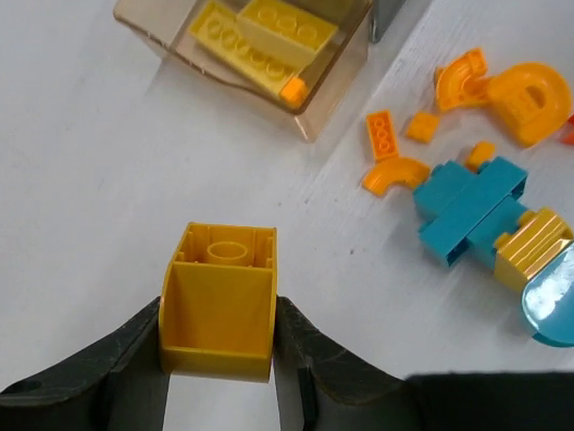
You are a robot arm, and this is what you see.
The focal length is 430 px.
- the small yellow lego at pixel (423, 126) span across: 0.017 m
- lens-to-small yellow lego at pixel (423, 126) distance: 0.280 m
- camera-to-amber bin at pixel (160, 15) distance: 0.324 m
